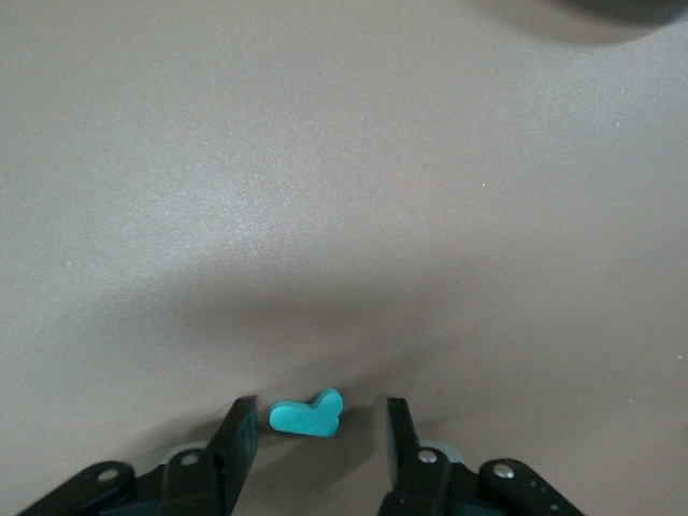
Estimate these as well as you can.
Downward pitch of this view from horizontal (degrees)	80
